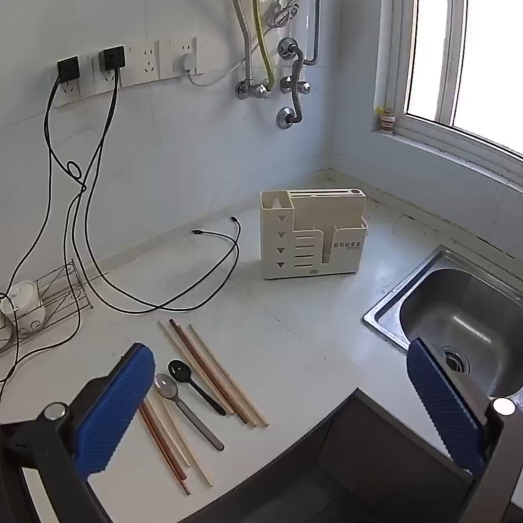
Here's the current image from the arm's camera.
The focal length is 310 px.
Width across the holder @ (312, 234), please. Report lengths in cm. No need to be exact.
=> 21cm.
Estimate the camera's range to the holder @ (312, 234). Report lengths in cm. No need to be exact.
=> 59cm.
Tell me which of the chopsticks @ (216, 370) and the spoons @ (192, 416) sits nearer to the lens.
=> The spoons.
